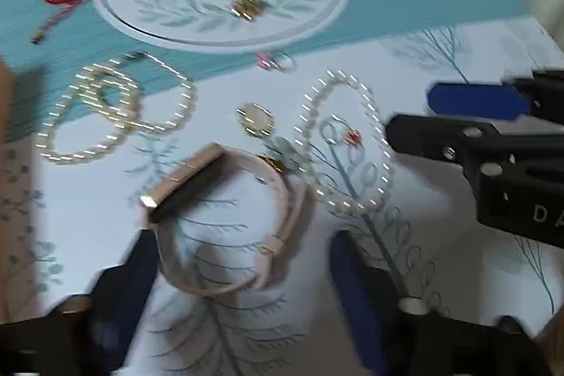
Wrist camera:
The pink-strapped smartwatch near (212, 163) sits 15.2 centimetres from the camera.
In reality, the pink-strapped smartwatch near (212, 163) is 6.2 centimetres wide.
